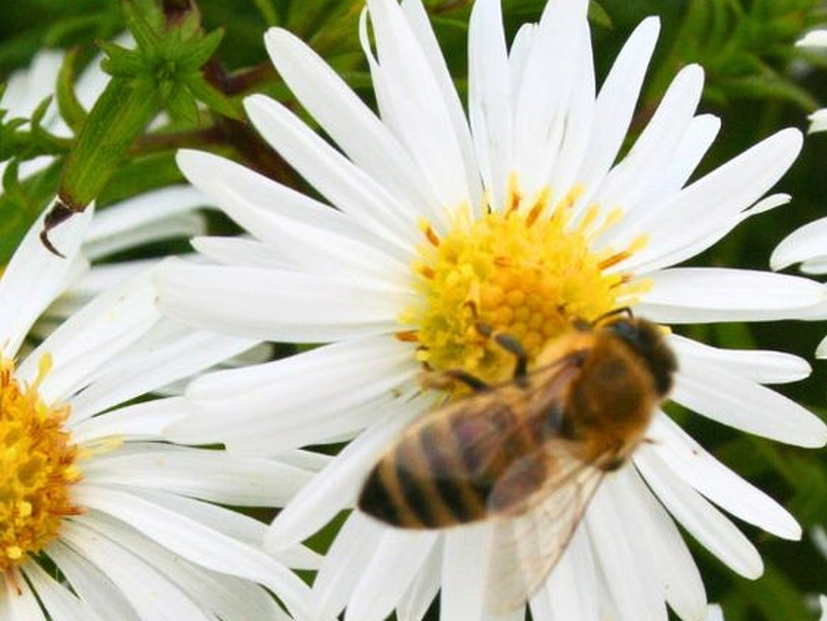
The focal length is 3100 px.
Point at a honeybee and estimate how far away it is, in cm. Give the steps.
Position in the image: (528, 449)
Edges: (400, 527), (665, 335)
Span in pixels = sqrt((665 - 400)^2 + (527 - 335)^2) = 327 px
Physical span ≈ 1.3 cm
Distance from the camera = focal length * physical span / span in pixels = 3100 * 1.3 / 327 = 12.3 cm
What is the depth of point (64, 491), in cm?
13.2
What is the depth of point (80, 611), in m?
0.131
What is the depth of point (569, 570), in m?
0.124
